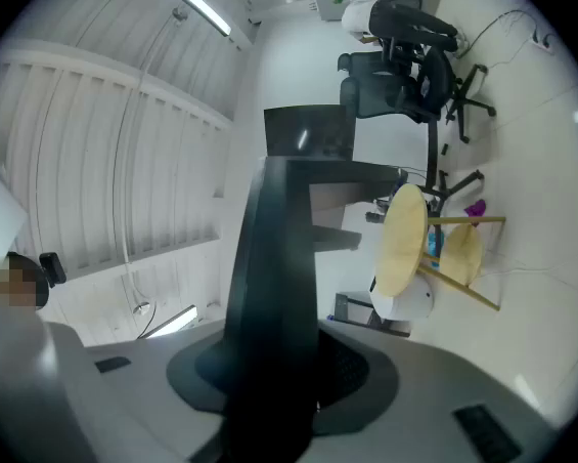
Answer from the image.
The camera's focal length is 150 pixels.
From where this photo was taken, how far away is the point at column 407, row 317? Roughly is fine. about 97cm
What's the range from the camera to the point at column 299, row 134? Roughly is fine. about 105cm
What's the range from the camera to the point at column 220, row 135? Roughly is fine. about 199cm
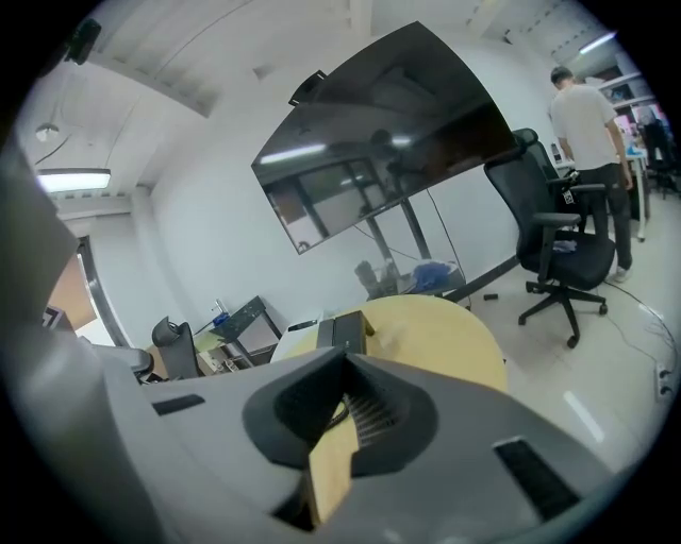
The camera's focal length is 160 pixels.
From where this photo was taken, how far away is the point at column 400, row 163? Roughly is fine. about 53cm
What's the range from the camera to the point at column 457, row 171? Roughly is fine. about 45cm
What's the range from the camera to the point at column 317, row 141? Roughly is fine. about 61cm
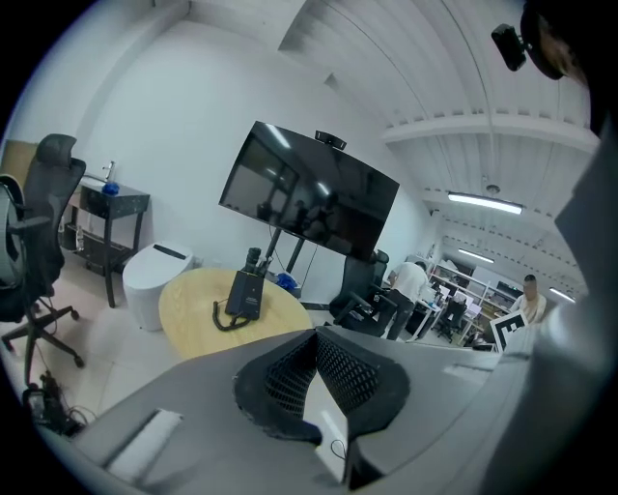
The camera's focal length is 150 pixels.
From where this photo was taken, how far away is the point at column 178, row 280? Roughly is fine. about 42cm
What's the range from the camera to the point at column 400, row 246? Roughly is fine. about 259cm
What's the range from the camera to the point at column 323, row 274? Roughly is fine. about 187cm
